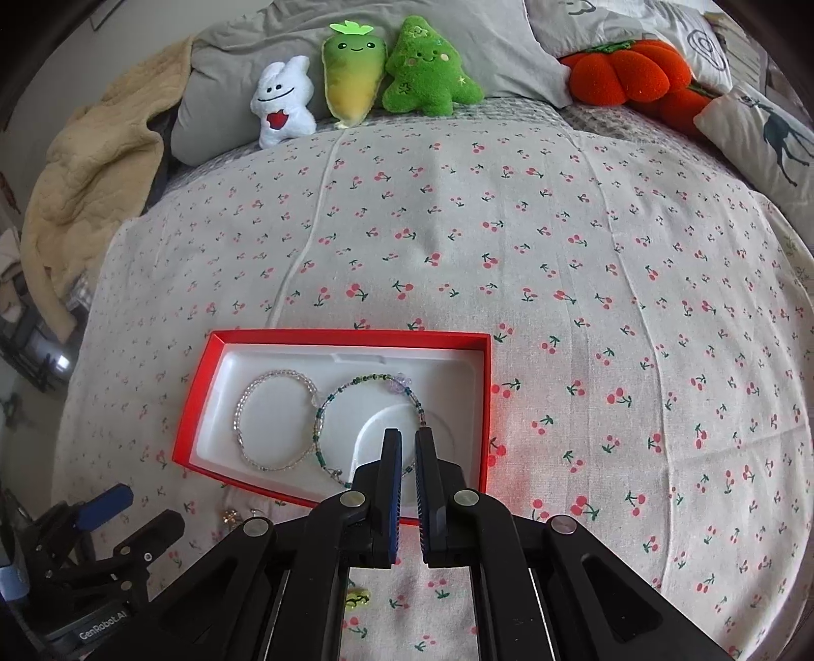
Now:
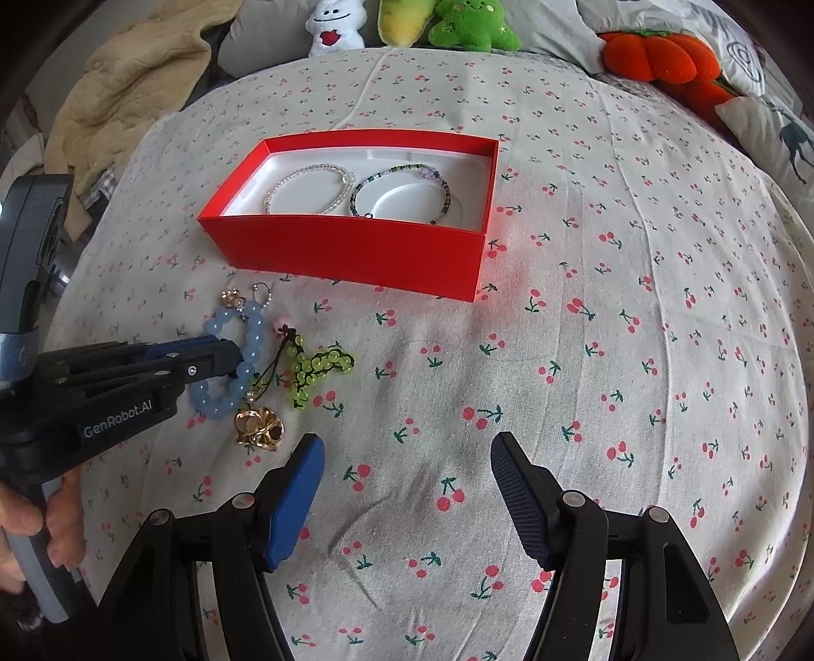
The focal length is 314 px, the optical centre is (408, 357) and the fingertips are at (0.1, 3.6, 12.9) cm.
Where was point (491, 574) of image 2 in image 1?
out of view
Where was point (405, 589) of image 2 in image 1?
out of view
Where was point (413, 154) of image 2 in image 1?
[386, 355]
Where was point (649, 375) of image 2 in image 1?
[650, 553]
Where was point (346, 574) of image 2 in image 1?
out of view
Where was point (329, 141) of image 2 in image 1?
[284, 340]
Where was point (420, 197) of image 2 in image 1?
[402, 426]
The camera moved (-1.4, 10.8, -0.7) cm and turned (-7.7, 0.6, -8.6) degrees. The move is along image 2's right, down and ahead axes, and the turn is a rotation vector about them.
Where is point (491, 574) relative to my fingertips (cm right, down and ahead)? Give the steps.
Same point in image 1: out of view, so can't triangulate
Estimated depth ≈ 11.0 cm
Right of the camera ≈ 3.6 cm
Down from the camera ≈ 9.5 cm
Offset = (right, down, depth) − fingertips = (3.6, 9.5, 11.0) − (0.1, 3.6, 12.9) = (3.5, 5.9, -1.9) cm
Would closing now pinch that exact spot? no
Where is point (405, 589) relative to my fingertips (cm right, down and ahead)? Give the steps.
Same point in image 1: out of view, so can't triangulate
Estimated depth ≈ 11.0 cm
Right of the camera ≈ -0.1 cm
Down from the camera ≈ 10.1 cm
Offset = (right, down, depth) − fingertips = (-0.1, 10.1, 11.0) − (0.1, 3.6, 12.9) = (-0.2, 6.5, -1.9) cm
Would closing now pinch that exact spot? no
